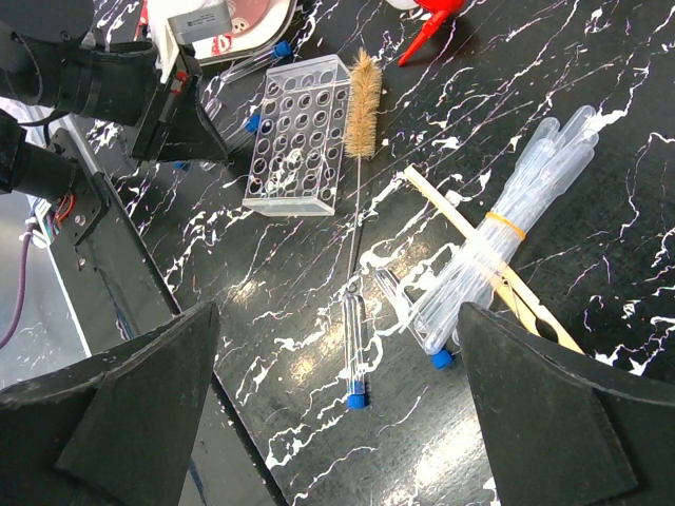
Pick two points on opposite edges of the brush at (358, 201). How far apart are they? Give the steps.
Actual span: about 28.7 cm
Edge pixels: (349, 408), (365, 53)
Apparent span = sqrt((365 - 349)^2 + (408 - 53)^2) = 355 px
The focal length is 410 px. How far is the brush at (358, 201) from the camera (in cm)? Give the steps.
Depth = focal length * actual span / apparent span = 410 * 28.7 / 355 = 33.1 cm
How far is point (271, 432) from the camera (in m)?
0.34
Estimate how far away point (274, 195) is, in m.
0.39
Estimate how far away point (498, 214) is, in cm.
26.0
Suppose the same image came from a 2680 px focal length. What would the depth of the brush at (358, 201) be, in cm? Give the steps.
Depth = focal length * actual span / apparent span = 2680 * 28.7 / 355 = 216.7 cm
